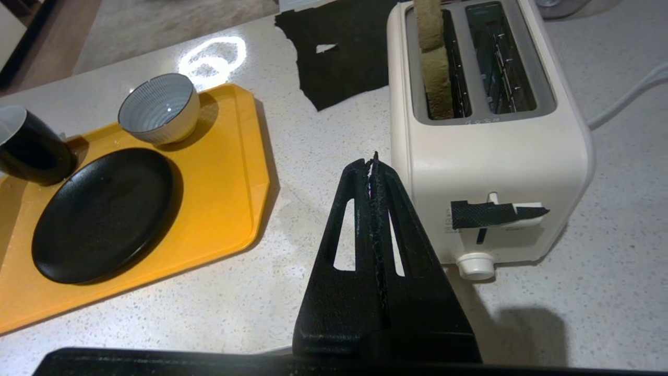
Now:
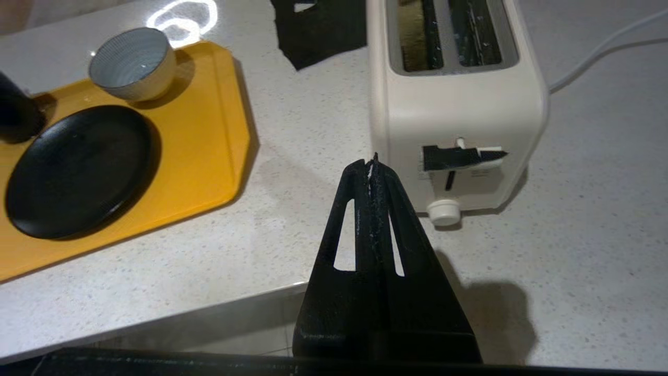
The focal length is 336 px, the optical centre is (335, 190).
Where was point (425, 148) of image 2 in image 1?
[453, 203]
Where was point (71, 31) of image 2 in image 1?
[106, 76]
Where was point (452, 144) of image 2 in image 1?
[484, 200]
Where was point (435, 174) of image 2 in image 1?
[465, 230]
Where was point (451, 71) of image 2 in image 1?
[480, 119]
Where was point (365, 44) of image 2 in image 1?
[387, 85]
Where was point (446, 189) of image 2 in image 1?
[478, 242]
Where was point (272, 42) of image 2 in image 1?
[294, 82]
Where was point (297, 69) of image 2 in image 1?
[318, 109]
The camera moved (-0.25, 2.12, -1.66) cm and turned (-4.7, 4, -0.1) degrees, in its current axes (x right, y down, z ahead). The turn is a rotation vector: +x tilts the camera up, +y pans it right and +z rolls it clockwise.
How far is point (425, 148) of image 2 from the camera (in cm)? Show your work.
Same point in image 1: (453, 203)
Lens distortion: small
Corrected for the turn = (453, 203) rotated by (4.7, -4, 0.1) degrees = (427, 176)
Disparity in y = 176 - 148 = 28 px
Pixels from centre = 176 - 190 = -14 px
Depth = (focal length * move down - pixels from centre * move ahead) / disparity = (336 * 2.12 - (-14) * (-1.66)) / 28 = (712.32 - 23.24) / 28 = 689.08 / 28 = 24.6 cm
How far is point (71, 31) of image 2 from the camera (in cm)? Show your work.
Same point in image 1: (106, 76)
Lens distortion: small
Corrected for the turn = (106, 76) rotated by (4.7, -4, 0.1) degrees = (62, 37)
Disparity in x = 62 - 71 = -9 px, too small to triangulate
Depth by eye ≈ 62.2 cm
